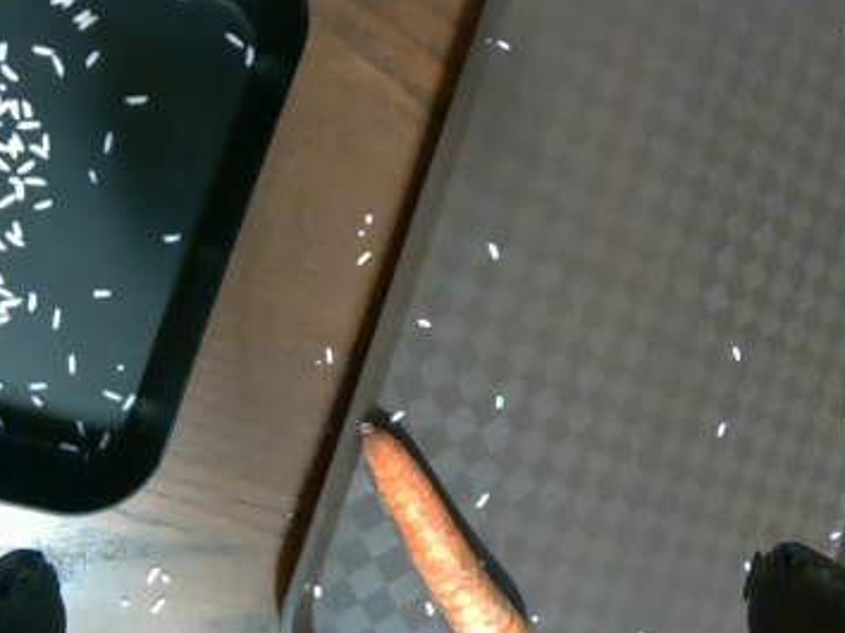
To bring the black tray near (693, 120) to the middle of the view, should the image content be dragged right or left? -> left
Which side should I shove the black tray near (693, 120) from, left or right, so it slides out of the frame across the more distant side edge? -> right
